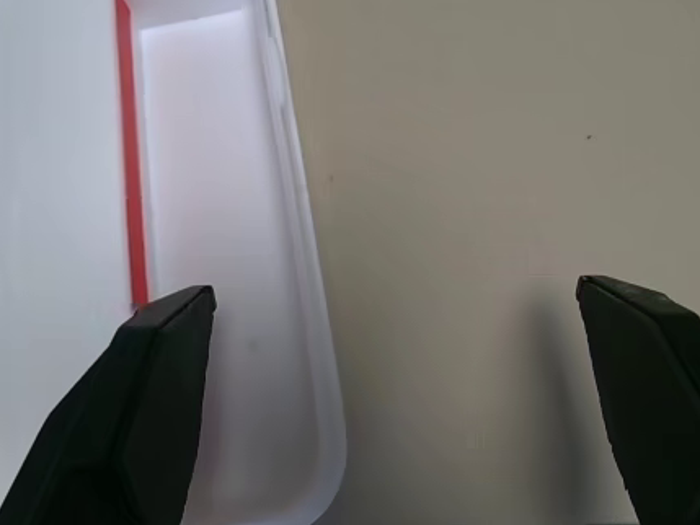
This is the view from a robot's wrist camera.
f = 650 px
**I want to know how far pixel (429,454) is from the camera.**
129 mm

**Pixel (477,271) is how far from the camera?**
143 mm

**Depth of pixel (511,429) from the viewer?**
131 mm

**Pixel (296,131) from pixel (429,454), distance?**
81 mm

